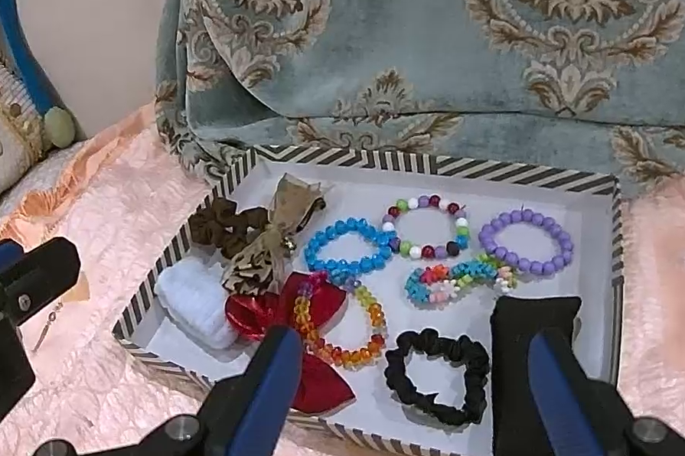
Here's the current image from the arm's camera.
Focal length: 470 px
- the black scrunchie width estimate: 6.0 centimetres
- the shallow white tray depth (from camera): 40.6 centimetres
